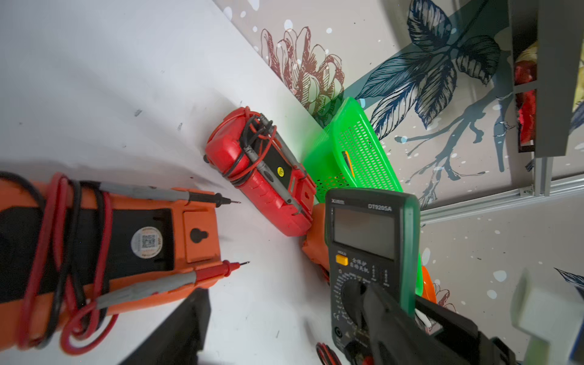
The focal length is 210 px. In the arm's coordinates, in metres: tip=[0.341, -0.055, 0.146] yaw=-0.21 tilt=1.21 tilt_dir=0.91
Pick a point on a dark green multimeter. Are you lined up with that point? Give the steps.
Dark green multimeter: pixel (372, 223)
Spot straight below the gripper: (167, 301)
Offset right in the picture ~ 0.099 m
Offset up in the picture ~ 0.055 m
Picture right, in the arm's axes = (cos(yaw), sin(yaw)) = (cos(-0.21), sin(-0.21)) = (0.978, -0.208)
Picture up, in the arm's axes = (-sin(yaw), cos(yaw)) = (0.208, 0.978)
Move = offset right * picture right + offset up * picture up = 0.099 * (0.978, -0.208) + 0.055 * (0.208, 0.978) = (0.108, 0.033) m
New position = tip + move = (0.341, -0.055) + (0.108, 0.033) = (0.449, -0.022) m
Length of the move = sqrt(0.108**2 + 0.033**2) = 0.113 m
Lined up (within 0.02 m)? 0.113 >= 0.02, so no
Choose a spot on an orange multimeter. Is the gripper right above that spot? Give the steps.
Orange multimeter: pixel (175, 227)
Spot straight below the gripper: (167, 301)
Offset right in the picture ~ -0.023 m, after correcting for the viewing angle (in raw pixels, the point is right of the landing spot)
Offset up in the picture ~ 0.046 m
Picture right, in the arm's axes = (cos(yaw), sin(yaw)) = (cos(-0.21), sin(-0.21)) = (0.978, -0.208)
Picture up, in the arm's axes = (-sin(yaw), cos(yaw)) = (0.208, 0.978)
Move = offset right * picture right + offset up * picture up = -0.023 * (0.978, -0.208) + 0.046 * (0.208, 0.978) = (-0.013, 0.050) m
New position = tip + move = (0.341, -0.055) + (-0.013, 0.050) = (0.328, -0.005) m
Length of the move = sqrt((-0.013)**2 + 0.050**2) = 0.052 m
Lined up (within 0.02 m)? 0.052 >= 0.02, so no
